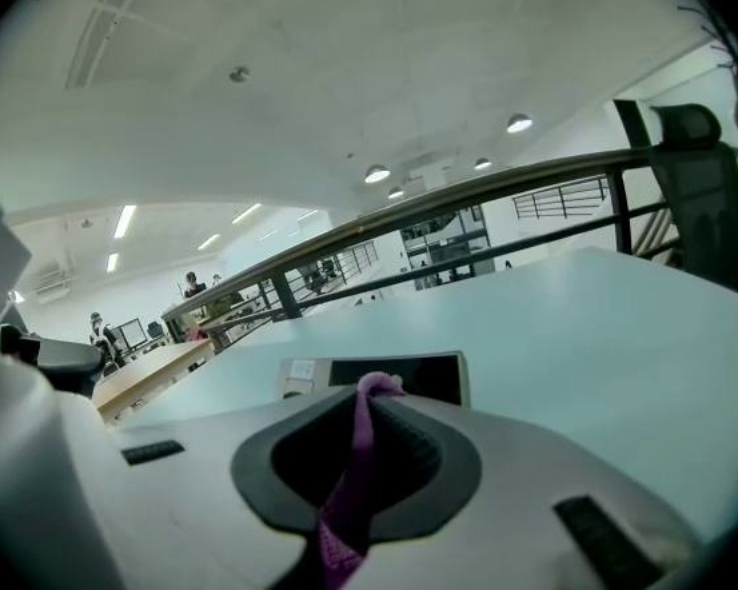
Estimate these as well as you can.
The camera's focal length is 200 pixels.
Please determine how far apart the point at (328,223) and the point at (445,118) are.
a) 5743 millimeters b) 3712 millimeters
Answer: b
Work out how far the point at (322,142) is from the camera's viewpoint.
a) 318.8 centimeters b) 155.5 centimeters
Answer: a
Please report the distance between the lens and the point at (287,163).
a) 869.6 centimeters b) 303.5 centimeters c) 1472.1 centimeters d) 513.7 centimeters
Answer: b
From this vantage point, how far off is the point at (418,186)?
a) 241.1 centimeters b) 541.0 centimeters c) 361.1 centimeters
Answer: b
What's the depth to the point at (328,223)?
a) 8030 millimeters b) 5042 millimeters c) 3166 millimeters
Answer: b
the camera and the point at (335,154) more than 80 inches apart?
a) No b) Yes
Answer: b
